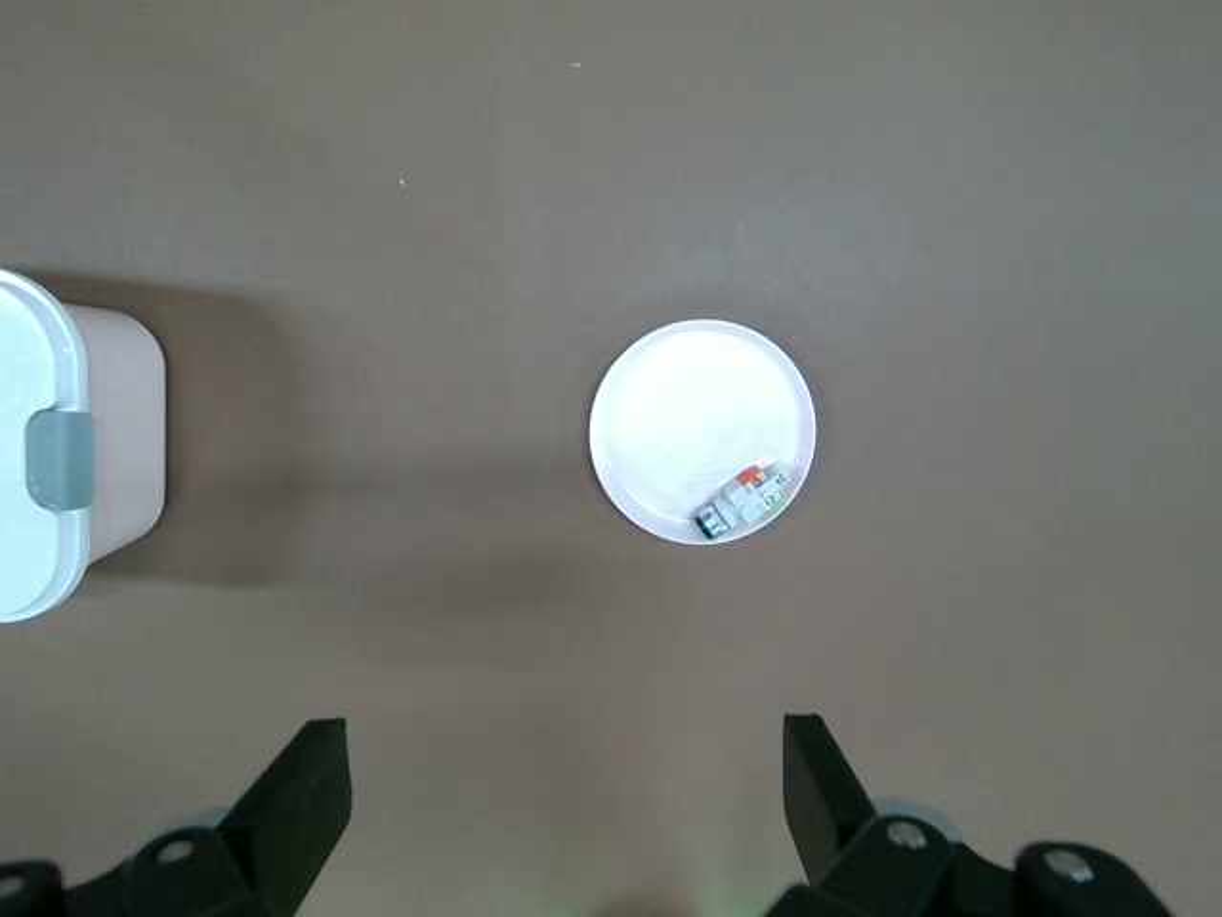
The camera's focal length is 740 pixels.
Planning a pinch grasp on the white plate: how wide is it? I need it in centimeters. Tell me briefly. About 18.4 centimeters across.
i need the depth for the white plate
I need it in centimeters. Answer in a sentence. The white plate sits about 61.4 centimeters away.
